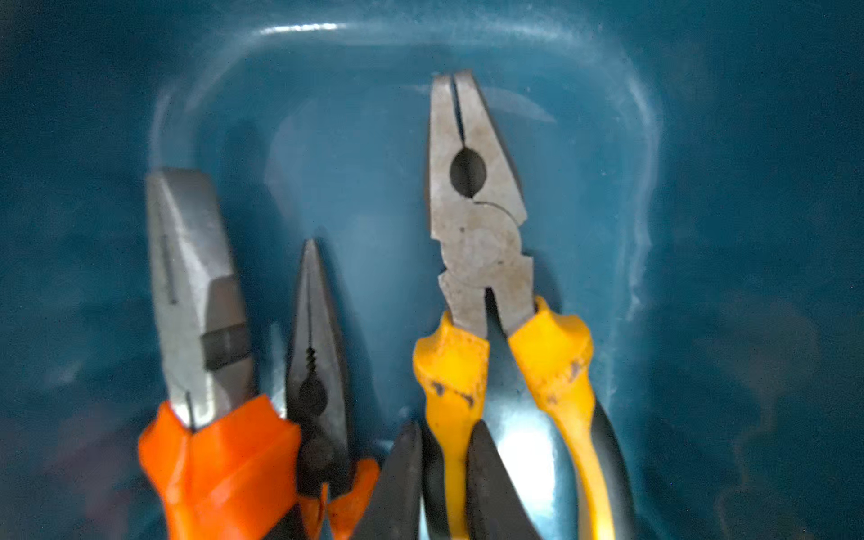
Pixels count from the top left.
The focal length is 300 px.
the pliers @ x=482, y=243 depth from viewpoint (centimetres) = 7.8
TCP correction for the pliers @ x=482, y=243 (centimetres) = right 1.2, up 5.8
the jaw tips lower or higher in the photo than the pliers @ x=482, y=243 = lower
